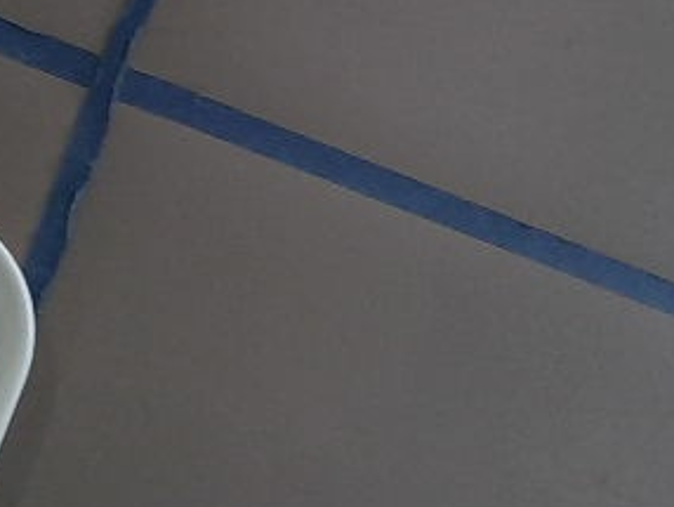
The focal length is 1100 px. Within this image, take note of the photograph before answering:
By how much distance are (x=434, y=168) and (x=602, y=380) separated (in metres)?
0.086

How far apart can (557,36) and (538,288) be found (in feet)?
0.261

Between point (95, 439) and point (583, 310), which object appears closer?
point (95, 439)

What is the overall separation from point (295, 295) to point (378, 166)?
46 mm

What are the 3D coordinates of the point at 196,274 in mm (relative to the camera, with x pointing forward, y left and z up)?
(305, 39, -6)

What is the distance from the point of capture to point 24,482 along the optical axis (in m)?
0.284

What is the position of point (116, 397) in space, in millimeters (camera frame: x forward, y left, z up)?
(295, 60, -39)

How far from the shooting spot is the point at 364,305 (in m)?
0.325

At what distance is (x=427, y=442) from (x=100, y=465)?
0.098m

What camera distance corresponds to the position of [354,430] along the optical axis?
1.062 feet

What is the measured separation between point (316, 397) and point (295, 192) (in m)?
0.059

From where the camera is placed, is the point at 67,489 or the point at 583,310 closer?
the point at 67,489

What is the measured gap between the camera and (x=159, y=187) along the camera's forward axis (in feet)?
0.987

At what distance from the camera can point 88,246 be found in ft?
0.959

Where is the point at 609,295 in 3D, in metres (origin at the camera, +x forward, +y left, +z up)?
(0.360, -0.084, -0.013)

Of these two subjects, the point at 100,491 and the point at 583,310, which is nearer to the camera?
the point at 100,491

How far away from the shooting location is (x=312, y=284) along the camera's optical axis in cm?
31.9

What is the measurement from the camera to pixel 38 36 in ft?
0.944

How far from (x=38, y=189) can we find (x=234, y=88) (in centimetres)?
6.3

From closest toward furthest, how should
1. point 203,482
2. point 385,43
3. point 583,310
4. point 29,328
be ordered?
point 29,328 < point 203,482 < point 385,43 < point 583,310

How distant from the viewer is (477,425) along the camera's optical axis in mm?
340

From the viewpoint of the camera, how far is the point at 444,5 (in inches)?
13.33

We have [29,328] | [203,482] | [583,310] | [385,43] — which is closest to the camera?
[29,328]
